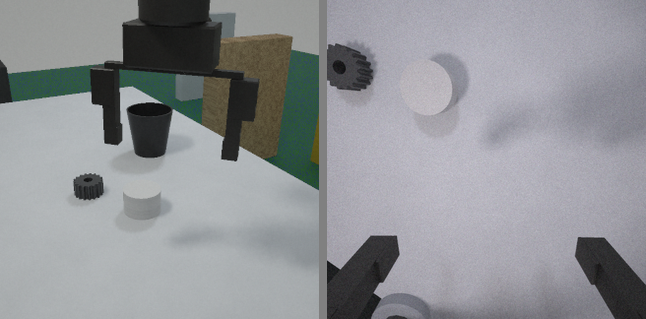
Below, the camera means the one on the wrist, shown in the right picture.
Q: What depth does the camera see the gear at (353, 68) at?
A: 0.194 m
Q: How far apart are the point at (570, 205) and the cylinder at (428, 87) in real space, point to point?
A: 0.227 m
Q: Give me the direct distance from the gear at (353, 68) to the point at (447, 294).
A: 0.337 m
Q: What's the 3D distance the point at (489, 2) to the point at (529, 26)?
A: 0.047 m
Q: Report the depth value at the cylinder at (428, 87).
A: 0.188 m
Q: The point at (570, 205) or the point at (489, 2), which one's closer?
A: the point at (489, 2)
